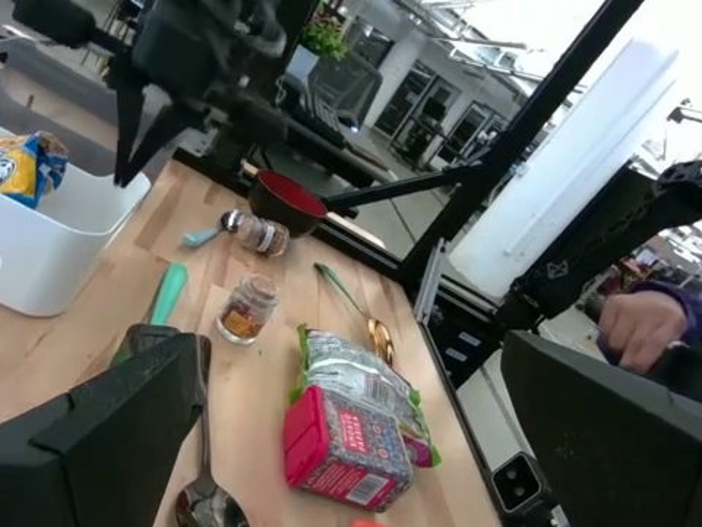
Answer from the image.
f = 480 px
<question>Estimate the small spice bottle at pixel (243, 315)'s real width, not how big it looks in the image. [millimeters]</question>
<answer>That'd be about 38 millimeters.</answer>
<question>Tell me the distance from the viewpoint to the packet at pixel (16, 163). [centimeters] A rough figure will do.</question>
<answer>I'd estimate 34 centimeters.</answer>
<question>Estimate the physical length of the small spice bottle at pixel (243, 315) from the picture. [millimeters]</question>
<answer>That's around 67 millimeters.</answer>
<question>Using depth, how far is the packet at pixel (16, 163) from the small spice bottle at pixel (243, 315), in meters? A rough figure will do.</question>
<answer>Roughly 0.21 meters.</answer>
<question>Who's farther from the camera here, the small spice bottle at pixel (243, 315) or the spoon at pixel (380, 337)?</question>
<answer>The spoon is further away.</answer>
